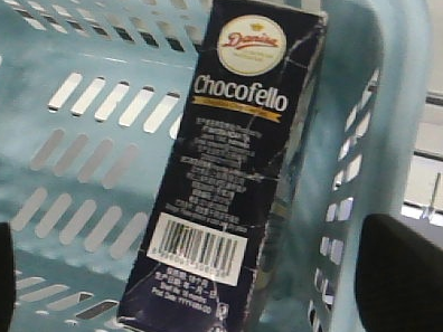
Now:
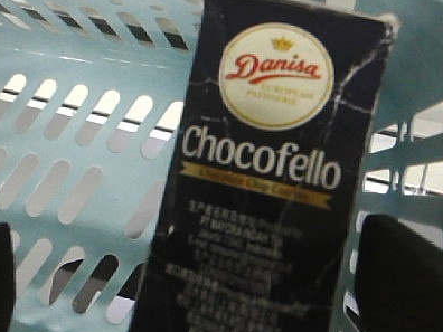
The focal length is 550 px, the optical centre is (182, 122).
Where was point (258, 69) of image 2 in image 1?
[241, 41]
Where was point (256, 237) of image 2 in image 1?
[234, 136]
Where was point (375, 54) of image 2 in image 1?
[311, 33]
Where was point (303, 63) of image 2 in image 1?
[268, 38]
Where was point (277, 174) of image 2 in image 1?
[249, 100]
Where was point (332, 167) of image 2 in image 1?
[282, 98]
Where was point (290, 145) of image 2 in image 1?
[257, 84]
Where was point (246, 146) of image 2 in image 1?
[231, 85]
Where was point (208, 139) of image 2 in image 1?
[209, 82]
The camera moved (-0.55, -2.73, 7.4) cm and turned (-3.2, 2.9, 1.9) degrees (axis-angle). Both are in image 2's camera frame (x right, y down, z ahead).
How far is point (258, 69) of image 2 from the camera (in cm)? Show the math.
In image 1: (241, 41)
Lens distortion: small
Corrected for the turn = (241, 41) rotated by (3.2, -2.9, -1.9) degrees = (210, 8)
Parallax in y = 8 − 69 = -61 px
Pixels from centre = 8 − 122 = -114 px
Depth = (focal length × move down − pixels from centre × move ahead) / parallax = (550 × (-2.73) − (-114) × 7.4) / (-61) = (-1501.5 − (-843.6)) / (-61) = -657.9 / (-61) = 10.8 cm
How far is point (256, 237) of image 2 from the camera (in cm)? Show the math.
In image 1: (234, 136)
Lens distortion: small
Corrected for the turn = (234, 136) rotated by (3.2, -2.9, -1.9) degrees = (206, 104)
Parallax in y = 104 − 237 = -133 px
Pixels from centre = 104 − 122 = -18 px
Depth = (focal length × move down − pixels from centre × move ahead) / parallax = (550 × (-2.73) − (-18) × 7.4) / (-133) = (-1501.5 − (-133.2)) / (-133) = -1368.3 / (-133) = 10.3 cm
